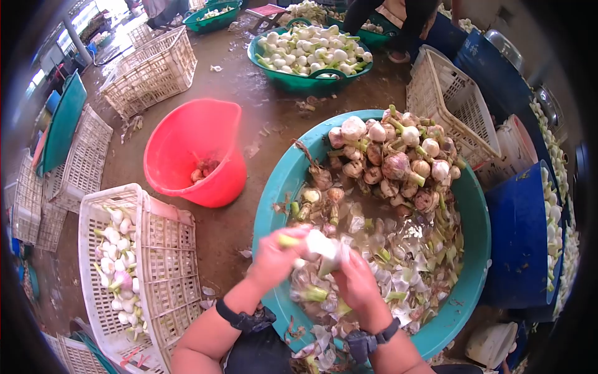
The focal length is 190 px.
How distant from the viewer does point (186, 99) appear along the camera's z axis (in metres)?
0.813

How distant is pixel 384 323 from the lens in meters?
0.235

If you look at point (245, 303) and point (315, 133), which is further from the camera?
point (315, 133)

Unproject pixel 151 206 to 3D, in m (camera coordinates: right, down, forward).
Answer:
(-0.342, 0.041, 0.357)

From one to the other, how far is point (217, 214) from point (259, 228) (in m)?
0.301

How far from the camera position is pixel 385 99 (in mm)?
823

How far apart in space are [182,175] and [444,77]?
135.2cm

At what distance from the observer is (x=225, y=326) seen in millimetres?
236

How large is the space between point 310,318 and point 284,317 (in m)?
0.140

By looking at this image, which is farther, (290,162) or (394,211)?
(394,211)

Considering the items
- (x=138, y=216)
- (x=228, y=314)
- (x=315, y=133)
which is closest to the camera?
(x=228, y=314)

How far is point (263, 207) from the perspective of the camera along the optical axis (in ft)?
1.303

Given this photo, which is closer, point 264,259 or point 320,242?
point 264,259

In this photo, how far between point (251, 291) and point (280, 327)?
0.139 metres

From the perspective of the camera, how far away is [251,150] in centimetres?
67.6

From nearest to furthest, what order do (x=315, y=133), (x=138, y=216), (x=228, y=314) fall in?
(x=228, y=314)
(x=138, y=216)
(x=315, y=133)

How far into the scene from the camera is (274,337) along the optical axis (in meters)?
0.293

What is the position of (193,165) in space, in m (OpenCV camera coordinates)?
(-0.371, -0.087, 0.619)

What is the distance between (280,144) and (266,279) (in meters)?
0.528

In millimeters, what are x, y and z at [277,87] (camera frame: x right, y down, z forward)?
(-81, -441, 741)

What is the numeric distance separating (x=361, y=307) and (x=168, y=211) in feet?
1.667

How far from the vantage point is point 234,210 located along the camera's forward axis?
24.36 inches

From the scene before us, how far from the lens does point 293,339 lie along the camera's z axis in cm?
30.4
